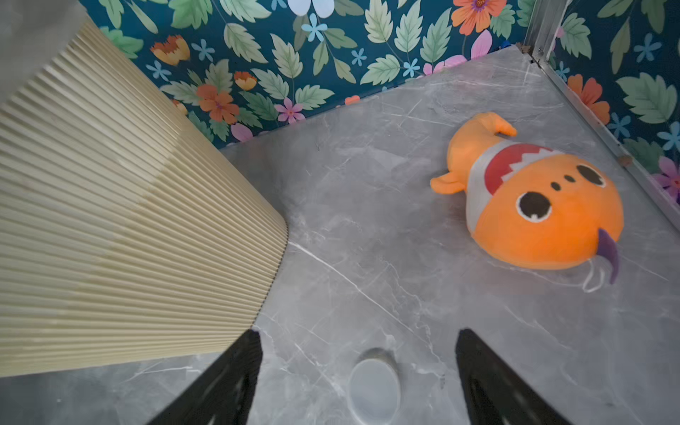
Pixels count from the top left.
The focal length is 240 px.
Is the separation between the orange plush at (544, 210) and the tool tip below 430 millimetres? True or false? true
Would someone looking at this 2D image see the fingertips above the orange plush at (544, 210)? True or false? false
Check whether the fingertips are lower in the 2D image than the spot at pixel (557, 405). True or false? false
